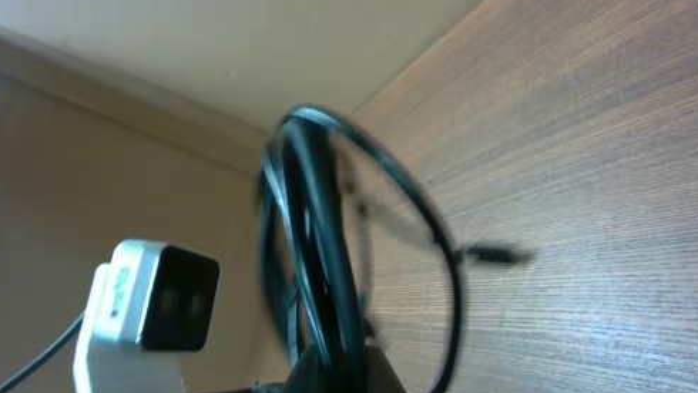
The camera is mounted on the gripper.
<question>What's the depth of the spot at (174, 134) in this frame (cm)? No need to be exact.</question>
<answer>I'd say 98 cm.</answer>
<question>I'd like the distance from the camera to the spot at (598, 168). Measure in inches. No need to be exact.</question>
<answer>I'd say 12 in.</answer>
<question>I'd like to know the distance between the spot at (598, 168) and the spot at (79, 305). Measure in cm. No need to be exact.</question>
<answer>Just about 91 cm.</answer>
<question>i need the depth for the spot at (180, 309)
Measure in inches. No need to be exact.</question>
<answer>It's 8 in away.</answer>
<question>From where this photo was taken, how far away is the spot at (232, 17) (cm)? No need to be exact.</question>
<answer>71 cm.</answer>
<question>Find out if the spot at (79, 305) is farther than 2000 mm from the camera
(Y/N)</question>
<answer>N</answer>
